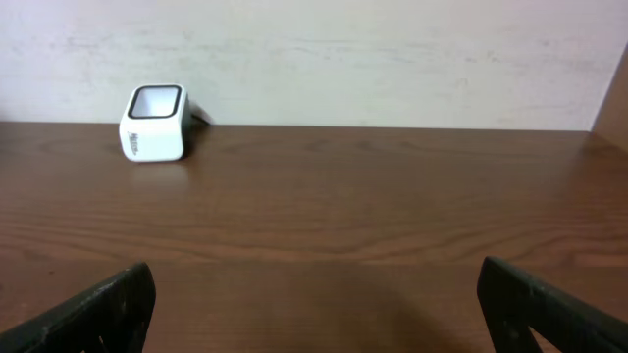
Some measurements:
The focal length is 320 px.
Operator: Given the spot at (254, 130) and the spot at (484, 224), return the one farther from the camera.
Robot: The spot at (254, 130) is further.
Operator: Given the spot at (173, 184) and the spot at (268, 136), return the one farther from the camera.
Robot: The spot at (268, 136) is further.
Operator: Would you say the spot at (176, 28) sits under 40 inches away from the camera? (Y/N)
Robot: Y
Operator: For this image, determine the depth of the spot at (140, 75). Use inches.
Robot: Around 21.9 inches.
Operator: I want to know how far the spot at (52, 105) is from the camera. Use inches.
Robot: Maybe 23.2 inches.
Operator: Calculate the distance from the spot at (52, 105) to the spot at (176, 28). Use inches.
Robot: It's about 11.6 inches.
